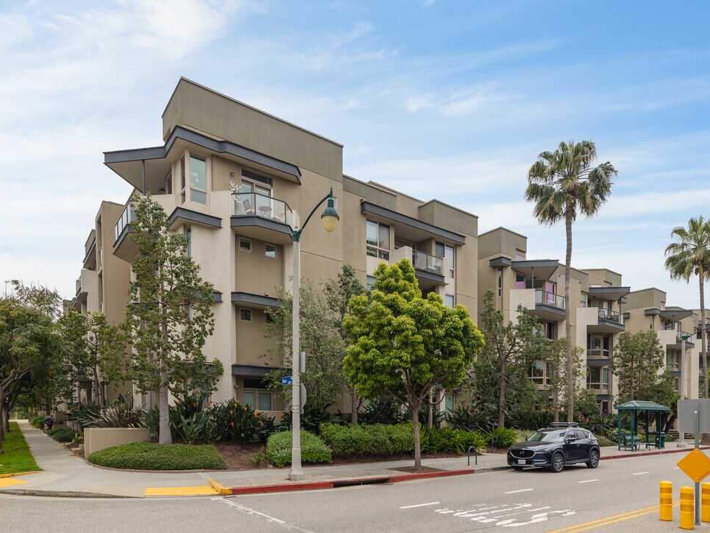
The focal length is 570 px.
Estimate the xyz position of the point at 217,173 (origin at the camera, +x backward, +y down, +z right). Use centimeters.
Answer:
(-2282, -369, -545)

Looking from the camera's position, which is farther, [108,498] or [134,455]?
[134,455]

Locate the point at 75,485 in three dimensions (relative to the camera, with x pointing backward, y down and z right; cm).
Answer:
(-1425, 541, -691)

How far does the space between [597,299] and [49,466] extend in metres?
43.6

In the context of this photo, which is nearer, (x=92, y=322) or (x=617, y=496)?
(x=617, y=496)

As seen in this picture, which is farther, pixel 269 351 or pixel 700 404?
pixel 269 351

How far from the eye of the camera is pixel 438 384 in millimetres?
21106

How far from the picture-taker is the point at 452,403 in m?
32.0

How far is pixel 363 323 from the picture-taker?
745 inches

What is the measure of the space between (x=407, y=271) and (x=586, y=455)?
9636mm

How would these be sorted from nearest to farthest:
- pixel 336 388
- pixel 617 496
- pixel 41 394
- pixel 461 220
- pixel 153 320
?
pixel 617 496, pixel 153 320, pixel 336 388, pixel 41 394, pixel 461 220

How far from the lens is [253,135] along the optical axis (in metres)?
24.1

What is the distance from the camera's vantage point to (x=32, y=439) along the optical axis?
3140 cm

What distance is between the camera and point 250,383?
2335 cm

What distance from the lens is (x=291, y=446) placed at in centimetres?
1824

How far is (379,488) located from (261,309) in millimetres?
10564

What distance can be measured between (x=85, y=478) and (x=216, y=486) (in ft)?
13.2

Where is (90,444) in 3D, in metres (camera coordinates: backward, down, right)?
(-18.84, 5.82, -8.65)

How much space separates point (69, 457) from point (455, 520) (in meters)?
15.5

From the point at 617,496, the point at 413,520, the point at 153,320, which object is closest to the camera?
the point at 413,520

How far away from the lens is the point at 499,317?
27.6 meters

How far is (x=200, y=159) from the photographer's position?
74.1ft

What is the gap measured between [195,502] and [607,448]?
2521 cm
